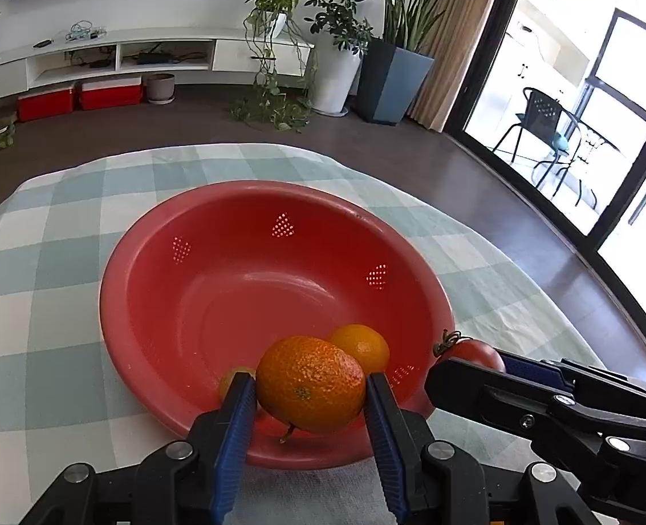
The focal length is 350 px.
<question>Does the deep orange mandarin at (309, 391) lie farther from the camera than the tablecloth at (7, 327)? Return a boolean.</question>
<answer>false</answer>
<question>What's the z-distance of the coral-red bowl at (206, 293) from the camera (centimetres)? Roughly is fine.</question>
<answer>23 centimetres</answer>
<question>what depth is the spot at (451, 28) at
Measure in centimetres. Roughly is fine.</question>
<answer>194 centimetres</answer>
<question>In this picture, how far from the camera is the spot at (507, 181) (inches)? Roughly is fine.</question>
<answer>86 inches</answer>
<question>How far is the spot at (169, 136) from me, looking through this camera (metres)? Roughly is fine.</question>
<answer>1.41 metres</answer>
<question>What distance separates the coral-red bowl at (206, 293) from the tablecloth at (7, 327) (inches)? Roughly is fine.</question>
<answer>6 inches</answer>
